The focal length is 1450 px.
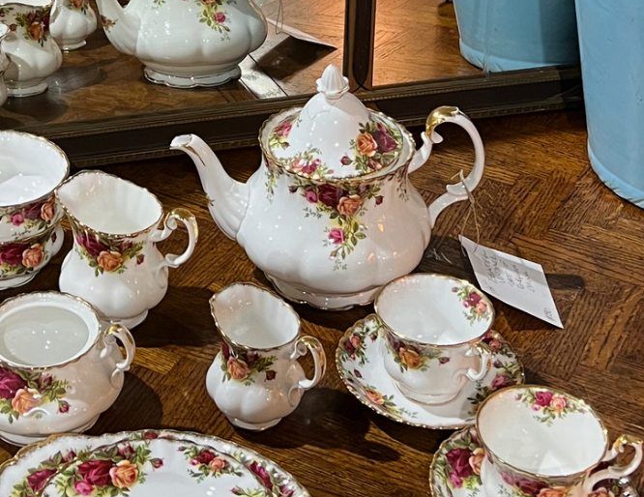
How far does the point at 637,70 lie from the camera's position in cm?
182

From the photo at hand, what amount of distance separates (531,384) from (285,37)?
72 centimetres

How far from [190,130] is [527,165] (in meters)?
0.47

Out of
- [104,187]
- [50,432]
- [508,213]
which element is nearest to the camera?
[50,432]

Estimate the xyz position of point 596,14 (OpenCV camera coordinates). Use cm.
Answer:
(34, -29, 185)

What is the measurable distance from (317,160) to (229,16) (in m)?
0.46

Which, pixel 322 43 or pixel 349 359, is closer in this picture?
pixel 349 359

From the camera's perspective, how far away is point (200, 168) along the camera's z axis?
5.24 feet

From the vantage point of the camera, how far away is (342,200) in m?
1.55

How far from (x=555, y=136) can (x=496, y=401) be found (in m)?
0.85

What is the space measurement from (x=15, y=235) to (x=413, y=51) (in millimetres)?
714

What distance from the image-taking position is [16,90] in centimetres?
193

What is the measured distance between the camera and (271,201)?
1579 mm

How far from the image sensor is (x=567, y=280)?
1776mm

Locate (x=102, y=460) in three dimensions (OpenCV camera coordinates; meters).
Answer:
(-0.19, 0.18, 1.23)

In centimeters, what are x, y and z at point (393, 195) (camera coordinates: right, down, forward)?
(8, -6, 158)

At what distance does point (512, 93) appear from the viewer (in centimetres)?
213

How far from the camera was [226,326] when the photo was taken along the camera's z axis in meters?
1.44

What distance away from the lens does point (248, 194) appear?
5.31 feet

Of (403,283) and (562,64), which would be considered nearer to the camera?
(403,283)

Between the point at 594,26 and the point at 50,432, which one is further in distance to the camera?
the point at 594,26

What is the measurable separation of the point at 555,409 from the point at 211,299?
16.8 inches

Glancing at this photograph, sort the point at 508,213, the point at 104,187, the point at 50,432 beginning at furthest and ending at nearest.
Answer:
the point at 508,213 → the point at 104,187 → the point at 50,432
